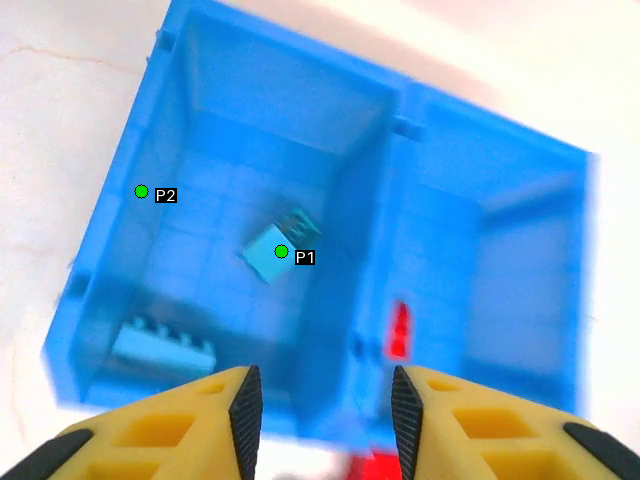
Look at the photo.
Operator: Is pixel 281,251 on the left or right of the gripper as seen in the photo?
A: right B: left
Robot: B
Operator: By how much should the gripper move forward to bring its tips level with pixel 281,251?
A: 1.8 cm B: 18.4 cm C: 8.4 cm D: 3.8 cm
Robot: B
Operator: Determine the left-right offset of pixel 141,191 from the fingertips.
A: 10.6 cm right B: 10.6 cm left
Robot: B
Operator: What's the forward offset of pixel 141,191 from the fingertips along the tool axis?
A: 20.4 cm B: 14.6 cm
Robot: B
